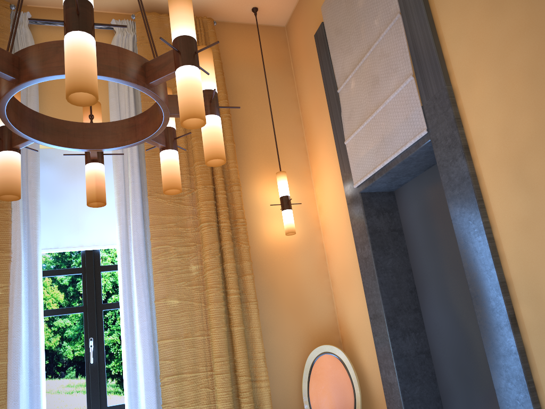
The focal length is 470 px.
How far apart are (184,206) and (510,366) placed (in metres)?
2.44

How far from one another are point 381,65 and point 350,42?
50 cm

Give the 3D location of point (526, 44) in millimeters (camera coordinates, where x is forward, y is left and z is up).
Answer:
(2043, -1100, 735)

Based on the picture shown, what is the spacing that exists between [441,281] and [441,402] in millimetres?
803

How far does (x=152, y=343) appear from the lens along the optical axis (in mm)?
3308

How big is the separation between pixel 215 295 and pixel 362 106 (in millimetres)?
1705

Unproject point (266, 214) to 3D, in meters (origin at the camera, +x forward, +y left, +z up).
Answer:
(4.02, 0.05, 0.00)

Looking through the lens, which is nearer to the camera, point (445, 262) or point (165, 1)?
point (445, 262)

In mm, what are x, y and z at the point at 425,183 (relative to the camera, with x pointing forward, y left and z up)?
(3140, -1018, 206)

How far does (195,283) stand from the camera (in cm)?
352

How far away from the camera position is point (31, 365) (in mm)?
3100

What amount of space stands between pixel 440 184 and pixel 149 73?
2.01 metres

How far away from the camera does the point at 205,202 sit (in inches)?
143

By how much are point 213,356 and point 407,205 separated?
5.75 ft

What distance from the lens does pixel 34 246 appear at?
130 inches

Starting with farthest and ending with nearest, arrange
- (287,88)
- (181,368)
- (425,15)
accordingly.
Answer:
(287,88) > (181,368) > (425,15)

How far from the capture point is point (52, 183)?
149 inches

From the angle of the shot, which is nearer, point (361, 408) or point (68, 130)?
point (68, 130)

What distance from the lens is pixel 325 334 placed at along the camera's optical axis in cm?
385

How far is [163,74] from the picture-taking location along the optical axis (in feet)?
5.48

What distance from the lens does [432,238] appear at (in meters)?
3.10

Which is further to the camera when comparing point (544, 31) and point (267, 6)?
point (267, 6)

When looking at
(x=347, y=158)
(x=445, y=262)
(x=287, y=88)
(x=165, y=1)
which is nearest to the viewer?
(x=445, y=262)
